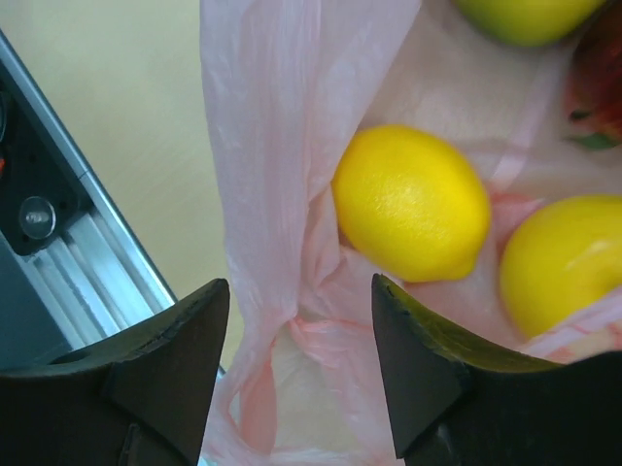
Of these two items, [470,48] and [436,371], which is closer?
[436,371]

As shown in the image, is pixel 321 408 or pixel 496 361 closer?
pixel 496 361

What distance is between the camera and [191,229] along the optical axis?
249mm

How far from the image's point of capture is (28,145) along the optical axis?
26.0cm

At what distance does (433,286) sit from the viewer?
0.720 ft

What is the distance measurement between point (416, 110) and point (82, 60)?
0.721 ft

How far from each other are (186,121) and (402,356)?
20.7cm

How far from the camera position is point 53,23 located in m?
0.25

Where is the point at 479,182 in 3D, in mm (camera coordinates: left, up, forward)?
(-83, 27, 191)

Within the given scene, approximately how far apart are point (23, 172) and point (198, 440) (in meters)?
0.25

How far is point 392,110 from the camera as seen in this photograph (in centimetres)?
21.4

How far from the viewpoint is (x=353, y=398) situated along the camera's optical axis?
0.24 meters

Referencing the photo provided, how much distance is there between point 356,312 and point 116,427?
6.98 inches

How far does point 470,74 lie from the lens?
0.21 m

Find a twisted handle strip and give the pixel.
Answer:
[292,320]

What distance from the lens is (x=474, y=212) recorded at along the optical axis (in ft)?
0.59

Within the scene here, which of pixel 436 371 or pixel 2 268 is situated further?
pixel 2 268

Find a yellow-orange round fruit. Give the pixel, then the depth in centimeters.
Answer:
[559,262], 16.9 centimeters

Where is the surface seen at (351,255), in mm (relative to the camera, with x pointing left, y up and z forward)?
(-23, -12, 226)

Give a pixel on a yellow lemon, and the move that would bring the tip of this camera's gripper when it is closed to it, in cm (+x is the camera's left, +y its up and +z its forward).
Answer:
(413, 202), offset (-5.3, 3.5, 3.2)
